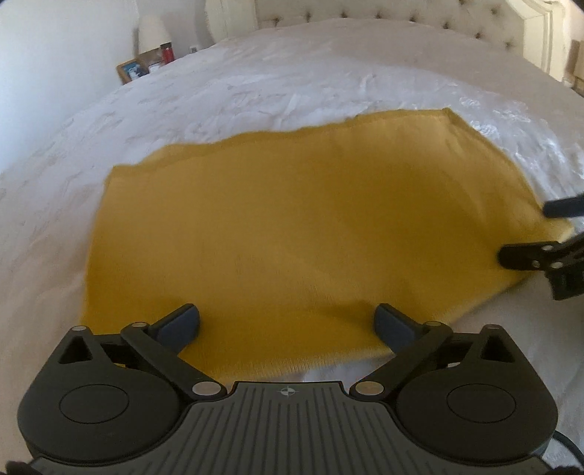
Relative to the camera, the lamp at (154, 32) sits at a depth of 970 millimetres.
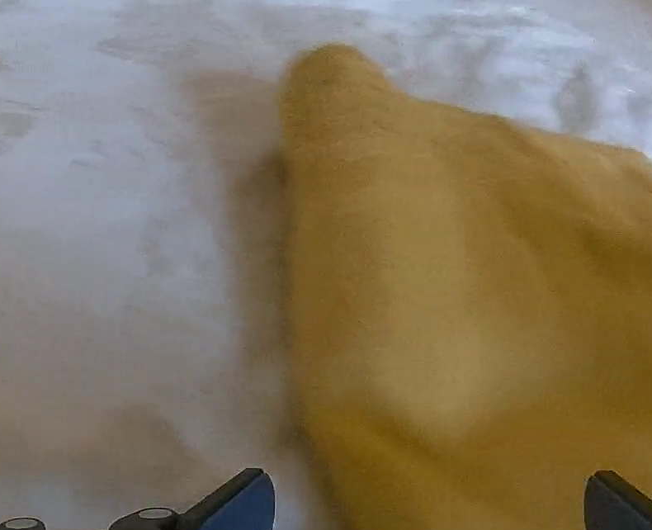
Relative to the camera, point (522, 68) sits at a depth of 402 millimetres.
